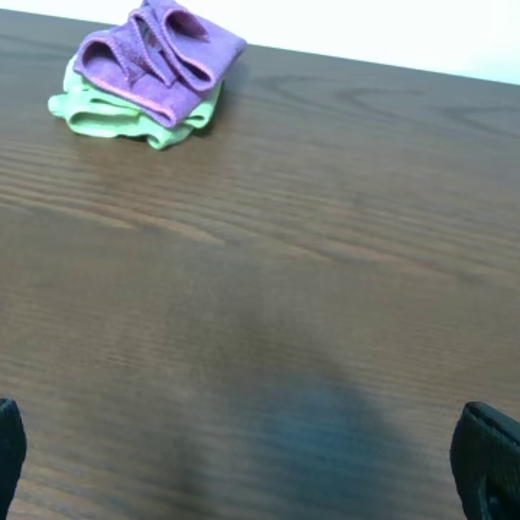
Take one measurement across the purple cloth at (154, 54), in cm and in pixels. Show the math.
True size ≈ 8.4 cm
Endpoints: (112, 29), (211, 88)
Size in pixels = √((211 − 112)² + (88 − 29)²) = 115 px
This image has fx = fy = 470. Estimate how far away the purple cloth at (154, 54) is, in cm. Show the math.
Distance = focal length × true size / size in pixels = 470 × 8.4 / 115 = 34.3 cm
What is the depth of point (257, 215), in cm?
34.5
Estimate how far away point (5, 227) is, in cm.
31.3
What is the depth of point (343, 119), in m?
0.456
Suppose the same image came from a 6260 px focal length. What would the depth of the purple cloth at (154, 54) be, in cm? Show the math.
Distance = focal length × true size / size in pixels = 6260 × 8.4 / 115 = 457.3 cm
